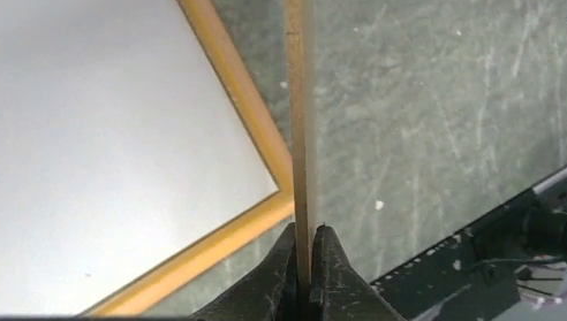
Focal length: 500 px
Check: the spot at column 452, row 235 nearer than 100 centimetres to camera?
yes

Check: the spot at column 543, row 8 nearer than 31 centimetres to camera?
no

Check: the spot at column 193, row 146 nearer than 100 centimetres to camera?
yes

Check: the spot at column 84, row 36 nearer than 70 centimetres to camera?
yes

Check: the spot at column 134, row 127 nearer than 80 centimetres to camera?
yes

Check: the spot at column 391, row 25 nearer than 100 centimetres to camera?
yes

